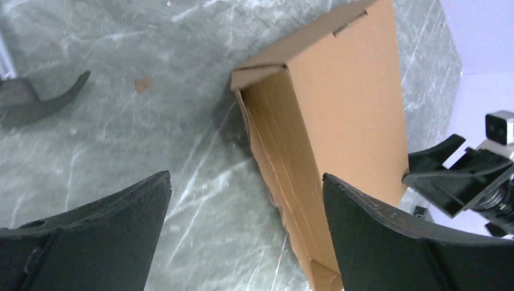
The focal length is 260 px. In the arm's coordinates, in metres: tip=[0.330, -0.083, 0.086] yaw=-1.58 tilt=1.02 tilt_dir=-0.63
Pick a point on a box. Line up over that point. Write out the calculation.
Box: at (316, 88)
Going straight down, the gripper lands at: (182, 160)
Gap right in the image: about 0.075 m
Gap up in the image: about 0.057 m
Image right, in the arm's axes = (cos(yaw), sin(yaw)) = (cos(-1.58), sin(-1.58)) = (-0.009, -1.000)
Image up, in the arm's axes = (-sin(yaw), cos(yaw)) = (1.000, -0.009)
Move = gap right * image right + gap up * image up = 0.075 * (-0.009, -1.000) + 0.057 * (1.000, -0.009) = (0.056, -0.076) m
Goal = tip + move = (0.330, -0.083) + (0.056, -0.076) = (0.386, -0.159) m
Length of the move = sqrt(0.056^2 + (-0.076)^2) = 0.094 m
Already lined up (within 0.02 m)? 0.094 >= 0.02, so no
